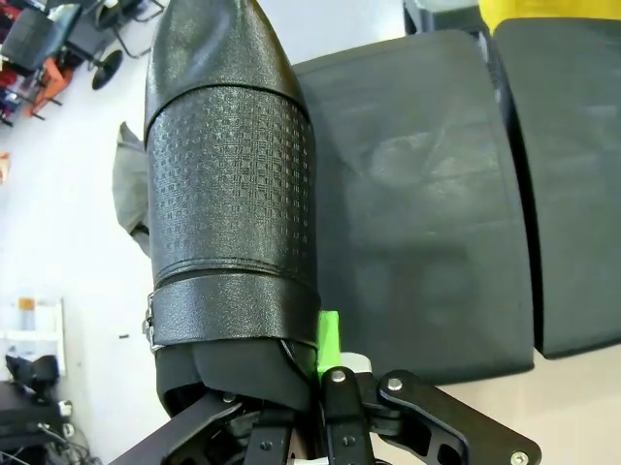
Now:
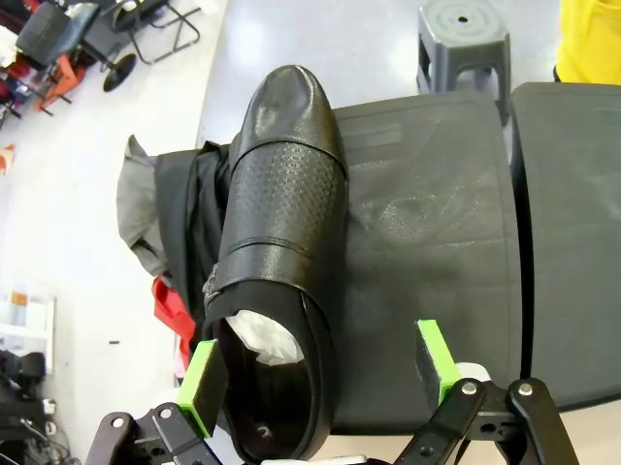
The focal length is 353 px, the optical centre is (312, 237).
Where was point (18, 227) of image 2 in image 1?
[20, 233]
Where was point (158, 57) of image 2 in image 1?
[144, 50]
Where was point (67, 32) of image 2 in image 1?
[51, 35]
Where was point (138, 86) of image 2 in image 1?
[126, 81]
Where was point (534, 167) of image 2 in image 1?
[524, 99]
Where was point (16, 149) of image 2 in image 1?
[11, 157]
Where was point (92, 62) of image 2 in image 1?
[79, 62]
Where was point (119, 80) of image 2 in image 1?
[108, 77]
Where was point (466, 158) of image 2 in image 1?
[453, 94]
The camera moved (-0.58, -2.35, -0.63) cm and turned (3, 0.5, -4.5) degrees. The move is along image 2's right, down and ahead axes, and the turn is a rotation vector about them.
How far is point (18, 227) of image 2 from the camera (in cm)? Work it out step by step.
Same point in image 1: (20, 233)
Lens distortion: too large to triangulate
Estimated depth ≈ 223.3 cm
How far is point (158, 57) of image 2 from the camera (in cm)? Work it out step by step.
Same point in image 1: (144, 50)
Lens distortion: too large to triangulate
Estimated depth ≈ 214.8 cm
